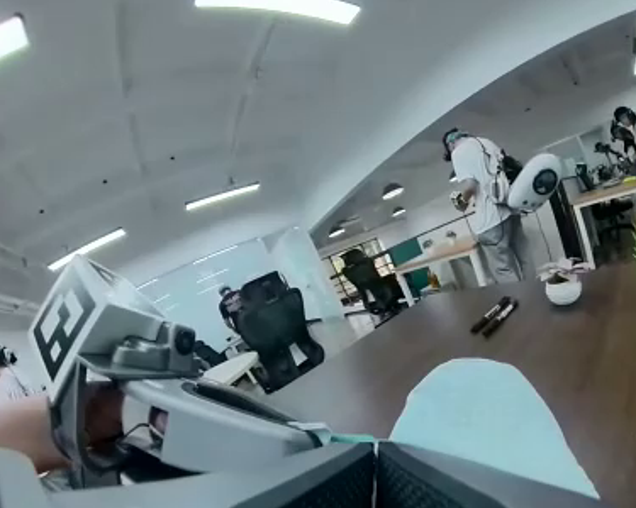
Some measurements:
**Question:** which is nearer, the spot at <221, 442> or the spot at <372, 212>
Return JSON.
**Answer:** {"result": "spot at <221, 442>"}

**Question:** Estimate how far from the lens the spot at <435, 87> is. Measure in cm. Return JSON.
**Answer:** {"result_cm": 241}

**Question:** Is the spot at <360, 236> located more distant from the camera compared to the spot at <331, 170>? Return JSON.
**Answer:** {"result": true}

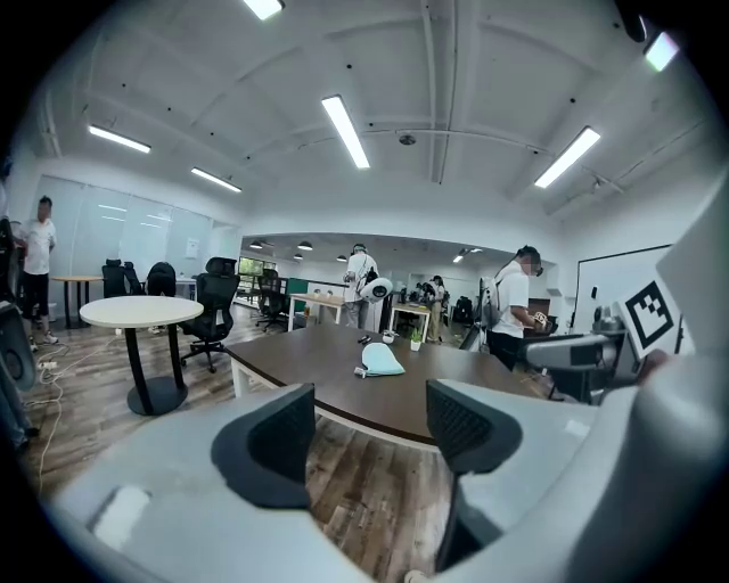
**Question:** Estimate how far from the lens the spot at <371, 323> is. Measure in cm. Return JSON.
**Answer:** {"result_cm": 320}

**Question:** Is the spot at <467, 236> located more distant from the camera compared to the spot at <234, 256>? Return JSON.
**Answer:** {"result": false}

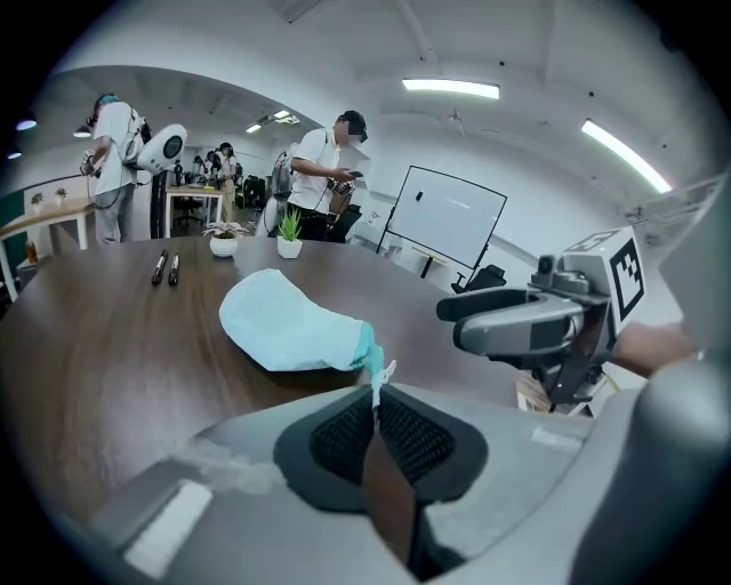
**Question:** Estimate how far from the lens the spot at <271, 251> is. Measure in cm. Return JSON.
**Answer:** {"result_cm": 42}

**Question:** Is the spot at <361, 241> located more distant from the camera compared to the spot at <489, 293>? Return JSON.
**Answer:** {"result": true}

